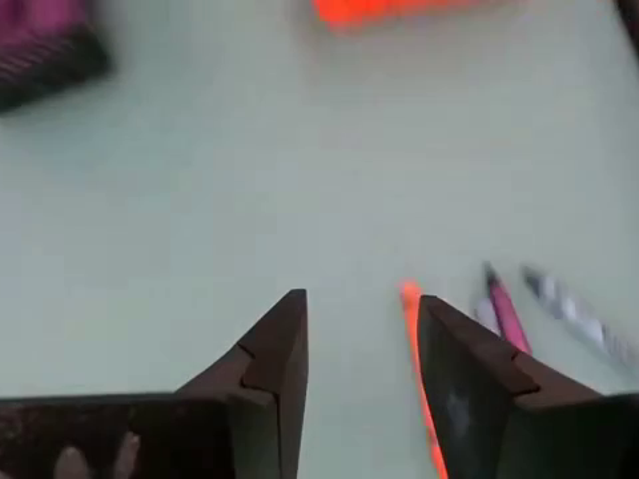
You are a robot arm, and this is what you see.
Operator: What's the distance from my viewpoint to the surface at 360,280 in meters?
Robot: Estimated at 0.225 metres.
Operator: What depth would a depth sensor at the camera report for the surface at 558,162 in meters?
Robot: Estimated at 0.235 metres.
Operator: depth of the surface at 336,151
(in meters)
Robot: I'd estimate 0.250 metres.
Operator: How far from the surface at 341,35 is the surface at 167,161 in meters?
Robot: About 0.134 metres.
Operator: Between the surface at 260,28 and the surface at 566,345, which is further from where the shot was taken?
Robot: That would be the surface at 260,28.
Operator: how far away is the surface at 341,35 from the camera in this shot
(in meters)
Robot: I'd estimate 0.273 metres.
Operator: From this vantage point, how far off is the surface at 167,161 in meters?
Robot: Depth: 0.258 metres.
